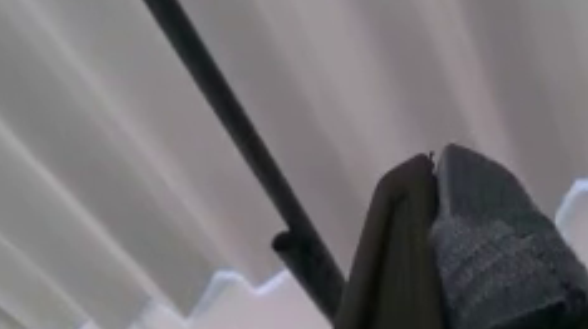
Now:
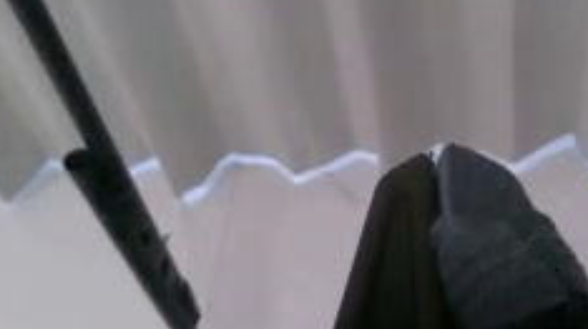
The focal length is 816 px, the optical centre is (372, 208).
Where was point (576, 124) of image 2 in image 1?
out of view
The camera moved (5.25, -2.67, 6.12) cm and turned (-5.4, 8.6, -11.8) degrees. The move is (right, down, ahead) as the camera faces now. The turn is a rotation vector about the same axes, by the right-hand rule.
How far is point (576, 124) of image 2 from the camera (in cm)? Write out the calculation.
Match in image 1: out of view, so can't triangulate
Depth ≈ 149.8 cm
